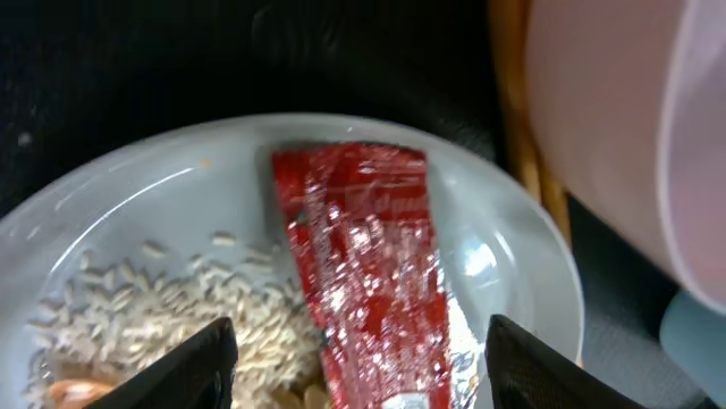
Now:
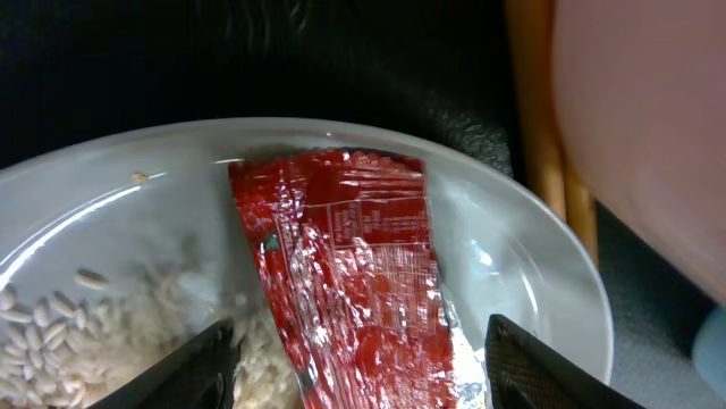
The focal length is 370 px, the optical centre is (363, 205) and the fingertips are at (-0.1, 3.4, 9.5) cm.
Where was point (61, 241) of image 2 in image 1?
[140, 212]
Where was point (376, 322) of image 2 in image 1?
[384, 291]
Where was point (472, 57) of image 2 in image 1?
[464, 73]
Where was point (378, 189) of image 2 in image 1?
[388, 175]
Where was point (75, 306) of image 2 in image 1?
[136, 272]
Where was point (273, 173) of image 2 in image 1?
[306, 160]
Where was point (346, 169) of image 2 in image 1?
[363, 159]
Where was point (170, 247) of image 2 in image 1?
[222, 219]
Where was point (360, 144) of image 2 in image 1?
[375, 138]
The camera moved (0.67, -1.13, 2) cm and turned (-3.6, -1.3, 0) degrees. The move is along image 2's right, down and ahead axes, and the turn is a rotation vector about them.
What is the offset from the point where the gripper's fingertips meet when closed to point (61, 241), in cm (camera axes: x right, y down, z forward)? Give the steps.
In image 1: (140, 212)
Lens distortion: small
Without the rotation = (140, 212) rotated by (3.6, 1.3, 0) degrees = (151, 189)
Shift in x = 151 − 61 = 90 px
Pixels from centre = 151 − 363 = -212 px
Depth = (focal length × move right − pixels from centre × move ahead) / shift = (370 × 0.67 − (-212) × 2) / 90 = (247.9 − (-424)) / 90 = 671.9 / 90 = 7.5 cm
Right of the camera = (x − centre x) × depth / focal length = (61 − 363) × 7.5 / 370 = -6.1 cm
Down from the camera = (y − centre y) × depth / focal length = (241 − 205) × 7.5 / 370 = 0.7 cm
Offset = (right, down, depth) − fingertips = (-6.1, 0.7, 7.5) − (-0.1, 3.4, 9.5) = (-6.0, -2.7, -2.0) cm
Between the fingers? no
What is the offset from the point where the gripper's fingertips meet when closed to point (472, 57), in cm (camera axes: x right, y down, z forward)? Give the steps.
In image 1: (464, 73)
Lens distortion: small
Without the rotation = (464, 73) rotated by (3.6, 1.3, 0) degrees = (476, 45)
Shift in y = 45 − 57 = -12 px
Pixels from centre = 45 − 205 = -160 px
Depth = (focal length × move down − pixels from centre × move ahead) / shift = (370 × (-1.13) − (-160) × 2) / (-12) = (-418.1 − (-320)) / (-12) = -98.1 / (-12) = 8.2 cm
Right of the camera = (x − centre x) × depth / focal length = (472 − 363) × 8.2 / 370 = 2.4 cm
Down from the camera = (y − centre y) × depth / focal length = (57 − 205) × 8.2 / 370 = -3.3 cm
Offset = (right, down, depth) − fingertips = (2.4, -3.3, 8.2) − (-0.1, 3.4, 9.5) = (2.5, -6.7, -1.3) cm
Between the fingers? no
